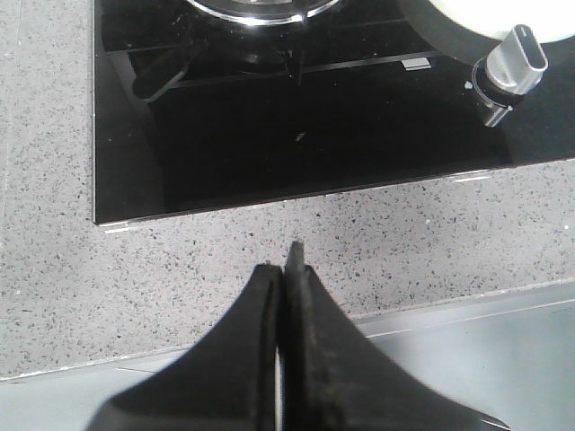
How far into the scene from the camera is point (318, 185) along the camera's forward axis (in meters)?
0.305

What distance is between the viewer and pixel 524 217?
306 mm

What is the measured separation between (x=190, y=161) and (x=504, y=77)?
9.33 inches

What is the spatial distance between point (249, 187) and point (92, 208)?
0.105 meters

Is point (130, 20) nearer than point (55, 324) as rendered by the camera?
No

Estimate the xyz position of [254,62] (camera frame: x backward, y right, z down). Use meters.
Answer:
(-0.345, -0.026, -0.104)

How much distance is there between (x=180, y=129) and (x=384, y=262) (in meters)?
0.171

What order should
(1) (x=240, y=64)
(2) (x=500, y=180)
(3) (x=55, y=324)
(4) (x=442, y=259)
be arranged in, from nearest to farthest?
(3) (x=55, y=324)
(4) (x=442, y=259)
(2) (x=500, y=180)
(1) (x=240, y=64)

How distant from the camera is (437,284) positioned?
11.25 inches

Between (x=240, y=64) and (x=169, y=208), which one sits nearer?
(x=169, y=208)

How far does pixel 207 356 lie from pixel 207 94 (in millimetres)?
281

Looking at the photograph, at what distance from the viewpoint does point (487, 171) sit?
0.318 m

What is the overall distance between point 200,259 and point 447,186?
0.178 meters

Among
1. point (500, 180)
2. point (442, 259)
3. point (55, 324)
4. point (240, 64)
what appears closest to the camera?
point (55, 324)

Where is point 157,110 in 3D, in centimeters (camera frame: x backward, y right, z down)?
(-32.4, -9.6, -6.2)

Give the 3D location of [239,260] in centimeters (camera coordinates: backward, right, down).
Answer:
(-28.6, -3.2, 4.3)

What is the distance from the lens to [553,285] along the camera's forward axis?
0.289m

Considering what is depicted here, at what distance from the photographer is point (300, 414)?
73 millimetres

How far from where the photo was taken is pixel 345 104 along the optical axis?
0.333m

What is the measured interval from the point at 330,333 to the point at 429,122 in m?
0.276

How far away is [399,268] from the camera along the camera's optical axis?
0.289 m

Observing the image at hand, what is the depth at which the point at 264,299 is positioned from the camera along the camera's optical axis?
10.2 cm

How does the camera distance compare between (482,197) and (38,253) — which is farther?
(482,197)
